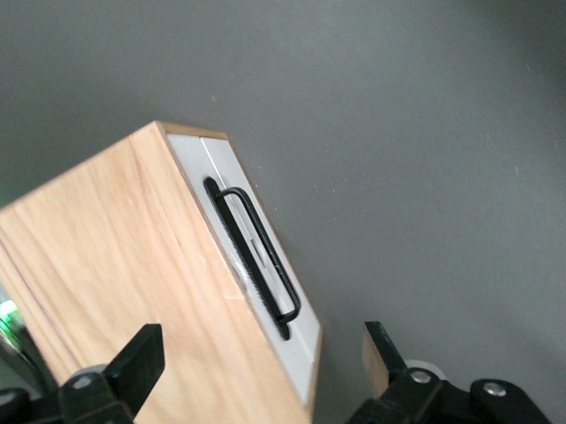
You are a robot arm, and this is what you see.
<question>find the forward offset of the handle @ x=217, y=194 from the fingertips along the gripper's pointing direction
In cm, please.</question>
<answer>21.7 cm</answer>
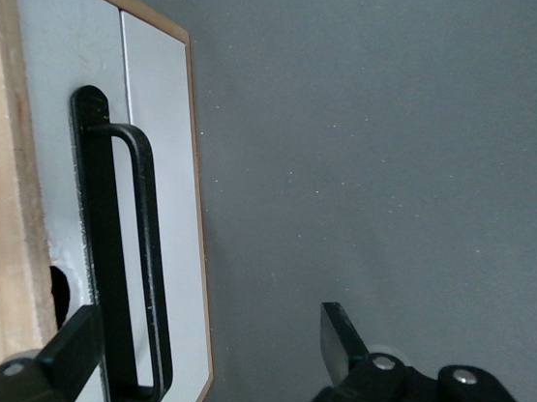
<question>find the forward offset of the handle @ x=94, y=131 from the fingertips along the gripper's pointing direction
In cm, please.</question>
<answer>4.2 cm</answer>
